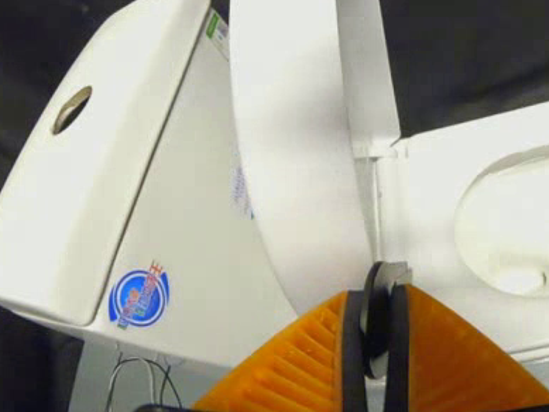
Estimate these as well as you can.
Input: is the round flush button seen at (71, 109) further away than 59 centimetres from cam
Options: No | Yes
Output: No
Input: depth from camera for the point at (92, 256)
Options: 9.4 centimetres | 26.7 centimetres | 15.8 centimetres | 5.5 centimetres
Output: 26.7 centimetres
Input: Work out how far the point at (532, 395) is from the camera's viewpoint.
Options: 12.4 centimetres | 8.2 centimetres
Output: 8.2 centimetres
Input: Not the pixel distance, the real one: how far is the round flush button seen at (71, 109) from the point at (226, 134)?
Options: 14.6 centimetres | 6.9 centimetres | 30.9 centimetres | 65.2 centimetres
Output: 14.6 centimetres
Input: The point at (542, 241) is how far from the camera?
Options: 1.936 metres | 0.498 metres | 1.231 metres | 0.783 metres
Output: 0.498 metres
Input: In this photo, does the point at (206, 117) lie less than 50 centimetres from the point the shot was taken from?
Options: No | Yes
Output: Yes
